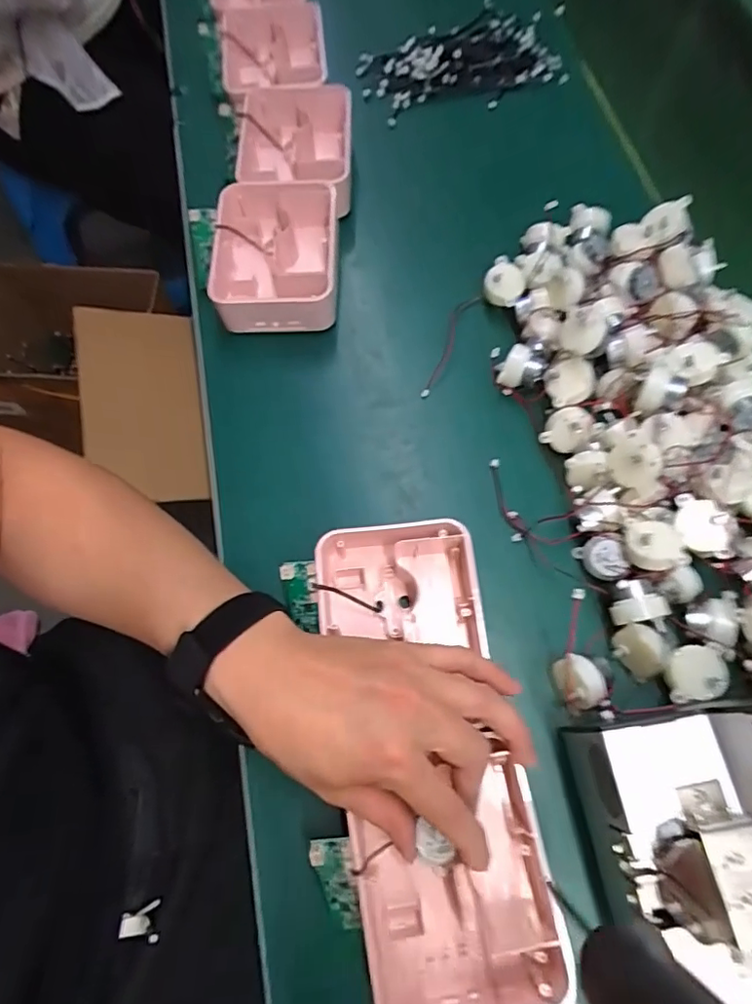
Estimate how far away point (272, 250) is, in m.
0.455
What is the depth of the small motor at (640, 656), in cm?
35.5
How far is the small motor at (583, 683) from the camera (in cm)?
35.2
